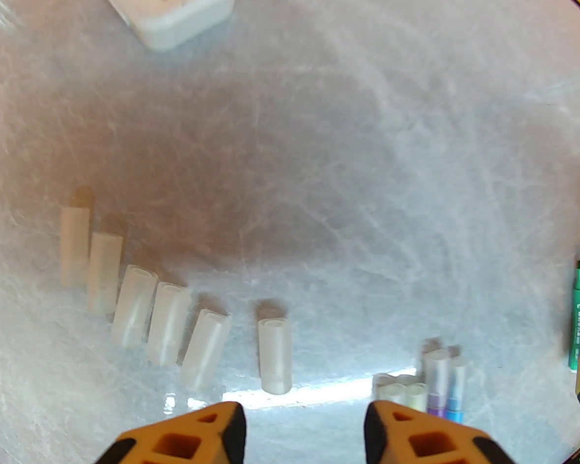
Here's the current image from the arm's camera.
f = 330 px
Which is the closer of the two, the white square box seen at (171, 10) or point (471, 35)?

The white square box seen at (171, 10)

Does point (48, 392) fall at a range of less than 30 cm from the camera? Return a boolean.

True

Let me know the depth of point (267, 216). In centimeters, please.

15.3 cm

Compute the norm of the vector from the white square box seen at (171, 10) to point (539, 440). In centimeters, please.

47.7 cm

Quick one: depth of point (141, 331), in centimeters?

14.0 cm

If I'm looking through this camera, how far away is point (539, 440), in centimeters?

21.6 cm

